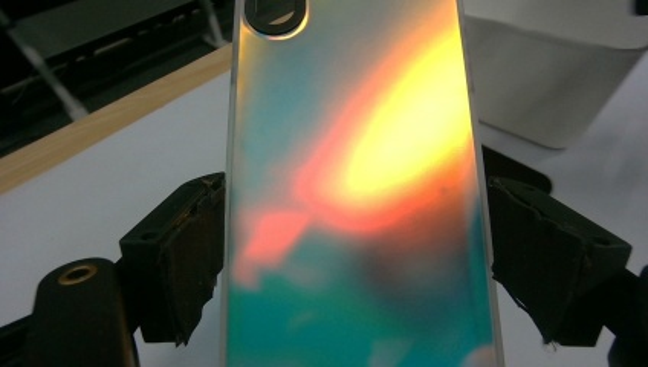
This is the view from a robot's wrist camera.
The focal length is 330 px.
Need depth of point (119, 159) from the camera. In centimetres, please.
31.9 cm.
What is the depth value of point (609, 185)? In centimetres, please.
25.6 cm.
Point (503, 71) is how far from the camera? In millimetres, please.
260 mm.
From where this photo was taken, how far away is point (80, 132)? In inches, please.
15.1 in.
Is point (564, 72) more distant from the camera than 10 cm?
Yes.
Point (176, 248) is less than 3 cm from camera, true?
No.
